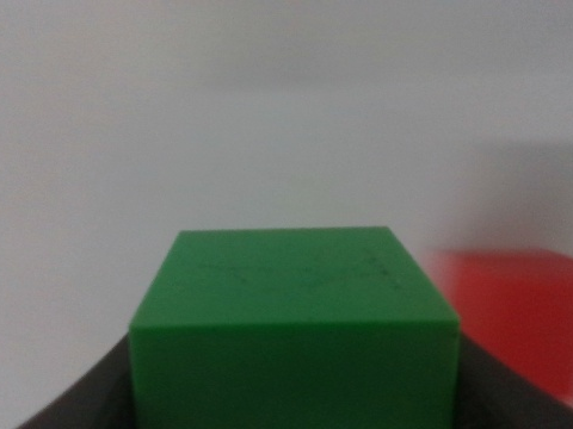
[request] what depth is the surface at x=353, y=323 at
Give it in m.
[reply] 0.089 meters
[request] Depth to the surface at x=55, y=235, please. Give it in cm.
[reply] 23.4 centimeters
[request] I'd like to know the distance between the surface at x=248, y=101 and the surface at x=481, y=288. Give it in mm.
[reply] 122 millimeters
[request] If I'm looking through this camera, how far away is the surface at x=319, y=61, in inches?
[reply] 9.0 inches
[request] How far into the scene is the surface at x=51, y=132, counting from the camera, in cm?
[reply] 22.8 centimeters
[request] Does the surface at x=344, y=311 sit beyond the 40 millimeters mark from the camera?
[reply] yes
